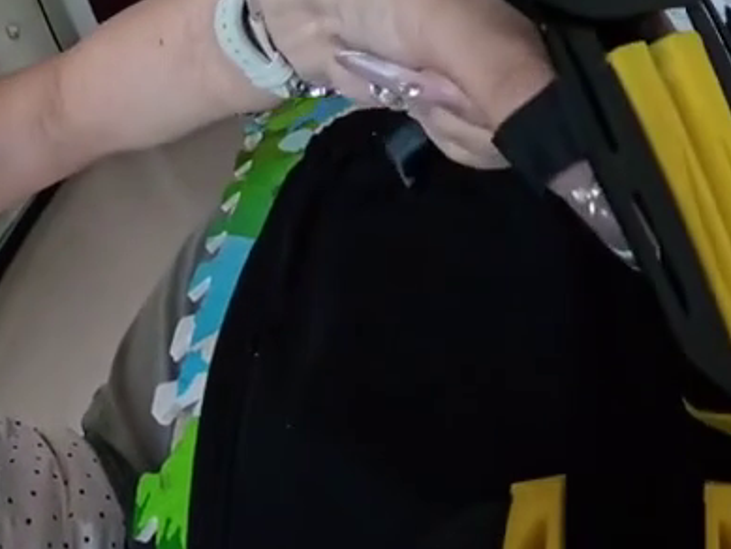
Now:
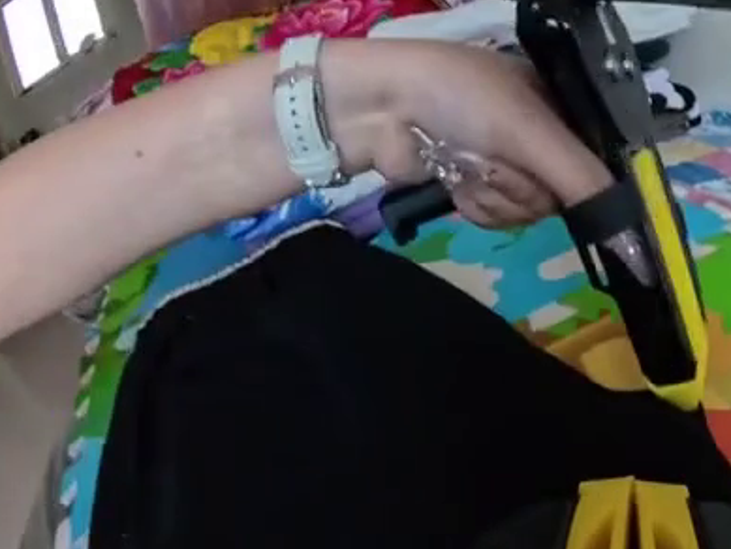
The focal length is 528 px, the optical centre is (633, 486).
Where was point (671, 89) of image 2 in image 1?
out of view
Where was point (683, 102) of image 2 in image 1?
out of view
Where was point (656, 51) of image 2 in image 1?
out of view
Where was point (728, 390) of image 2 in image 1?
out of view
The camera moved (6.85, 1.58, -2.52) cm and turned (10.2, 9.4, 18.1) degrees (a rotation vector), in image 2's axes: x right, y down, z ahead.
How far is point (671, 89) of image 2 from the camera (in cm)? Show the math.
In image 1: out of view, so can't triangulate
Depth ≈ 76.5 cm
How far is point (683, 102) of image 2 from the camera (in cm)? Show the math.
In image 1: out of view, so can't triangulate
Depth ≈ 78.3 cm
